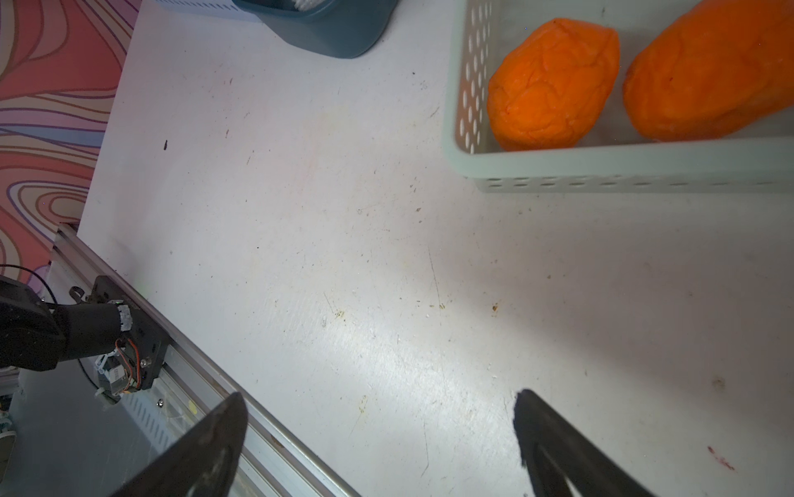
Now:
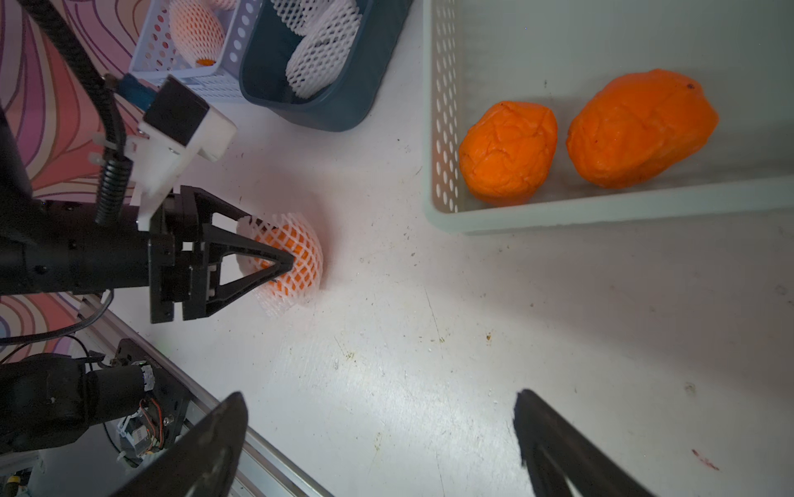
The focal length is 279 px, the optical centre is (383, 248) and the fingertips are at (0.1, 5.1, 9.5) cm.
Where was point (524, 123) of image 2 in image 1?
[581, 48]
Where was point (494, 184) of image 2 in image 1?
[531, 127]
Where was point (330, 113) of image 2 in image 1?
[334, 29]
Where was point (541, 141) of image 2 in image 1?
[599, 74]
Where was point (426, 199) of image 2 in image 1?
[446, 135]
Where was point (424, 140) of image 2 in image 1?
[451, 62]
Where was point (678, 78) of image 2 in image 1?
out of view
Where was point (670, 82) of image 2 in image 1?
out of view
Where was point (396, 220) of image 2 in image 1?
[402, 169]
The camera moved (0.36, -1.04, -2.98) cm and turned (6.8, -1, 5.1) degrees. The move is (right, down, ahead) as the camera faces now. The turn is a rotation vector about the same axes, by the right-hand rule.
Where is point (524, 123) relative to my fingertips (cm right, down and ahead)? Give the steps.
Match in image 1: (581, 48)
Lens distortion: small
Without the rotation = (581, 48) rotated by (-6.8, 1, -5.1) degrees = (557, 77)
Parallax in y = 77 - 123 = -46 px
Pixels from centre = 77 - 248 = -171 px
Depth = (focal length · move down - pixels from centre · move ahead) / parallax = (279 · (-1.04) - (-171) · (-2.98)) / (-46) = (-290.16 - 509.58) / (-46) = -799.74 / (-46) = 17.4 cm
Right of the camera ≈ 8.8 cm
Down from the camera ≈ -7.3 cm
From the fingertips = (right, down, depth) - fingertips = (8.8, -7.3, 17.4) - (0.1, 5.1, 9.5) = (8.7, -12.4, 7.9) cm
Between the fingers? no
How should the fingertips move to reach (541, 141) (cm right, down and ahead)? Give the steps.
Match in image 1: (599, 74)
Lens distortion: small
Without the rotation = (599, 74) rotated by (-6.8, 1, -5.1) degrees = (578, 98)
Parallax in y = 98 - 141 = -43 px
Pixels from centre = 98 - 248 = -150 px
Depth = (focal length · move down - pixels from centre · move ahead) / parallax = (279 · (-1.04) - (-150) · (-2.98)) / (-43) = (-290.16 - 447) / (-43) = -737.16 / (-43) = 17.1 cm
Right of the camera ≈ 9.7 cm
Down from the camera ≈ -6.1 cm
From the fingertips = (right, down, depth) - fingertips = (9.7, -6.1, 17.1) - (0.1, 5.1, 9.5) = (9.6, -11.2, 7.6) cm
Between the fingers? no
